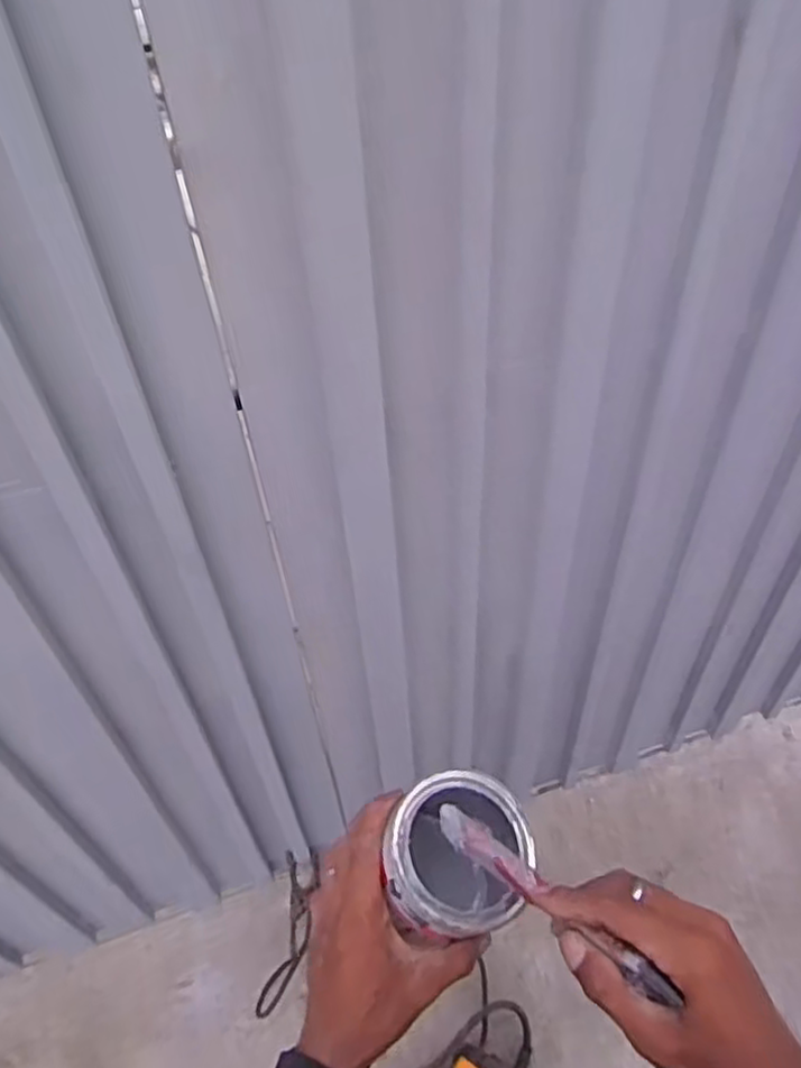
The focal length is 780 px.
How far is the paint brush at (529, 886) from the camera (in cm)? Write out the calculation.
Edges: (438, 812), (684, 1006)
True span across the view ≈ 18.6 cm
Span in the image = √((684 - 438)² + (1006 - 812)²) = 313 px
Depth = focal length · true span / span in the image = 780 · 18.6 / 313 = 46.4 cm
